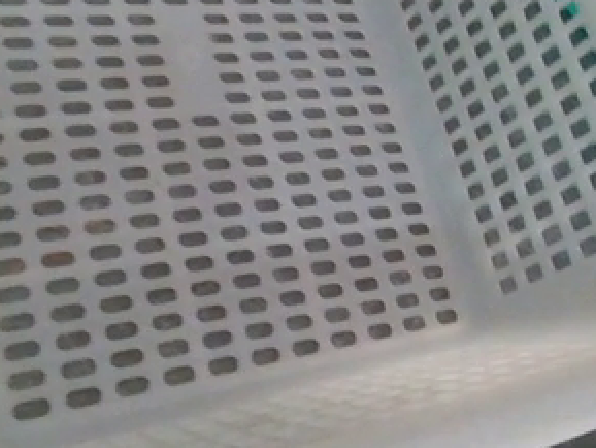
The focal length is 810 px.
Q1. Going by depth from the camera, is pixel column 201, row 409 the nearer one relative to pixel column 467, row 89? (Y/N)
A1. Y

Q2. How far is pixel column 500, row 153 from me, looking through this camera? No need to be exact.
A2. 331mm

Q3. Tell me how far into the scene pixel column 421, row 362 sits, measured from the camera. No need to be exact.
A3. 301mm

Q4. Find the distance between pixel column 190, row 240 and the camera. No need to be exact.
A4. 304mm

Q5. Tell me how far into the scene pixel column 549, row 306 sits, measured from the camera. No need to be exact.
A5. 300mm

